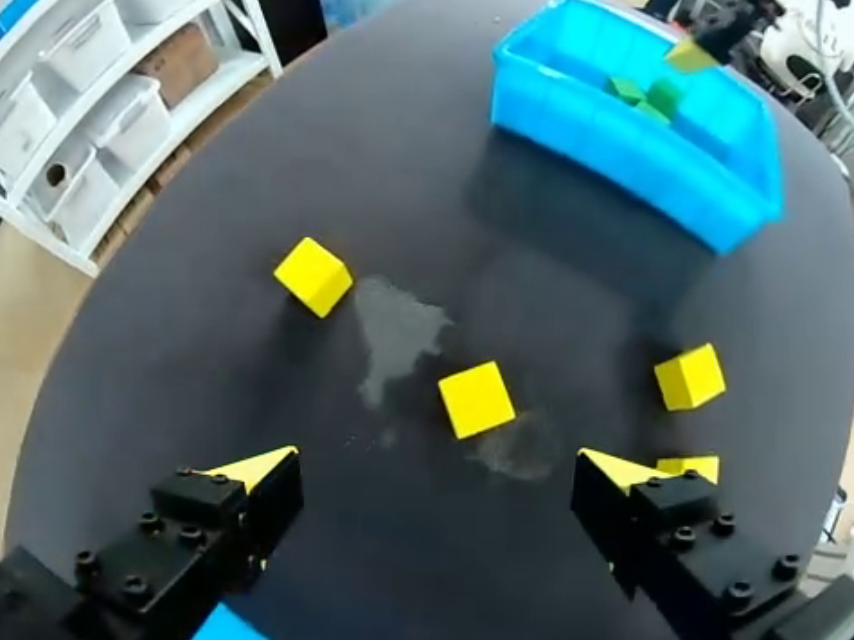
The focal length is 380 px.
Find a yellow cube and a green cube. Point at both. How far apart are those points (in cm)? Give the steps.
Yellow cube: at (477, 400), depth: about 18.0 cm
Green cube: at (664, 94), depth: about 25.3 cm
Offset across the image: about 30.5 cm
Depth offset = 25.3 - 18.0 = 7.3 cm
Total distance = sqrt(offset across the image^2 + depth offset^2) = sqrt(30.5^2 + 7.3^2) = 31.4 cm
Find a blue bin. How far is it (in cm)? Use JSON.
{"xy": [703, 166], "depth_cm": 18.5}
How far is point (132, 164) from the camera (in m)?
0.932
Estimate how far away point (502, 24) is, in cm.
33.3
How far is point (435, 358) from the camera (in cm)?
21.7
